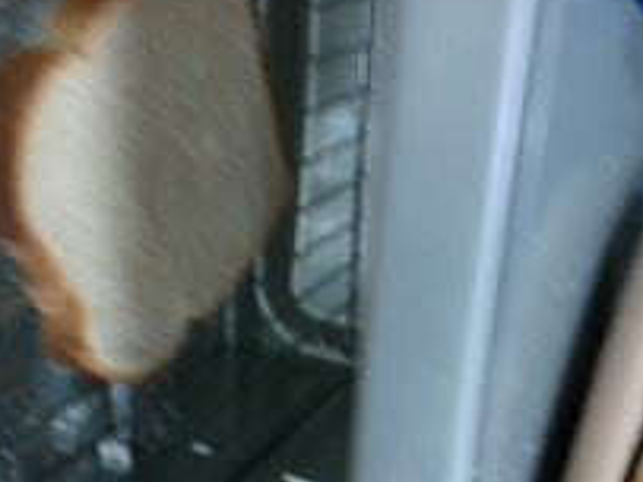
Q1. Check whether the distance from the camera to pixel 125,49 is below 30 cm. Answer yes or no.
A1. Yes

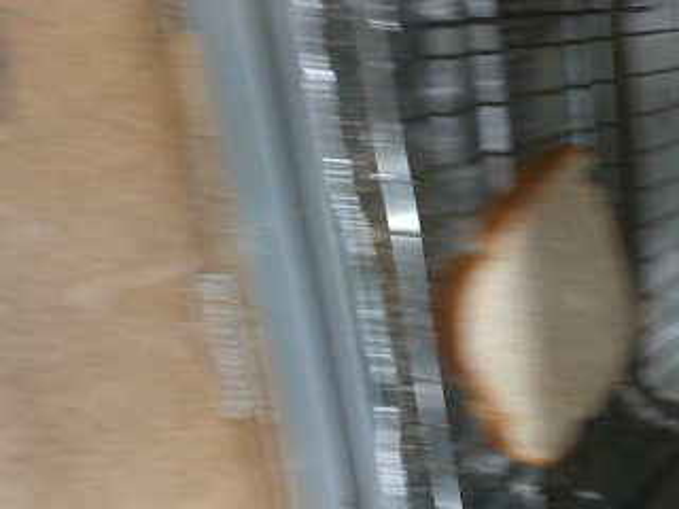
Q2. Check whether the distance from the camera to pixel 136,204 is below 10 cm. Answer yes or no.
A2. No

